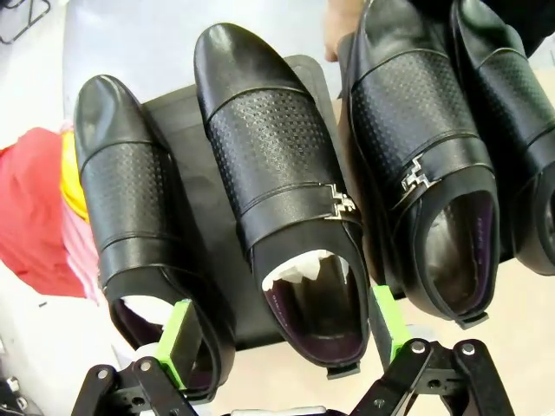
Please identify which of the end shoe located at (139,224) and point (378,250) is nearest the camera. the end shoe located at (139,224)
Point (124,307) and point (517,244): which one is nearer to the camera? point (124,307)
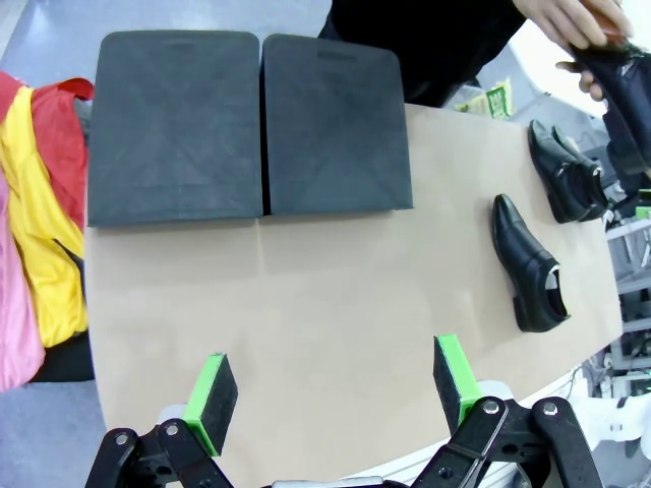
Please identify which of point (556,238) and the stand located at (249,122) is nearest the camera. the stand located at (249,122)
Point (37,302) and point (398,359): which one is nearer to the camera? point (398,359)
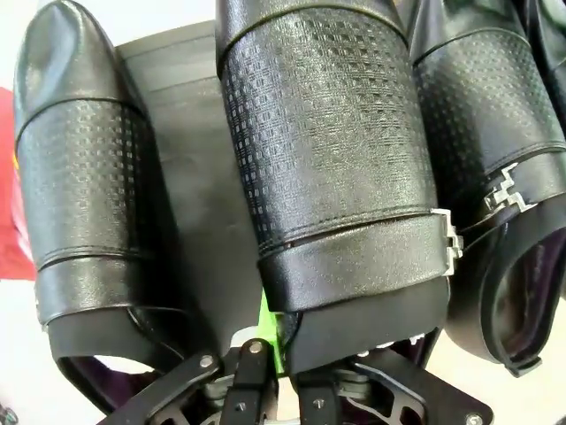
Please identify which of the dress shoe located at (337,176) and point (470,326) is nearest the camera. the dress shoe located at (337,176)
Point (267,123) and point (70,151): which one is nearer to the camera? point (267,123)
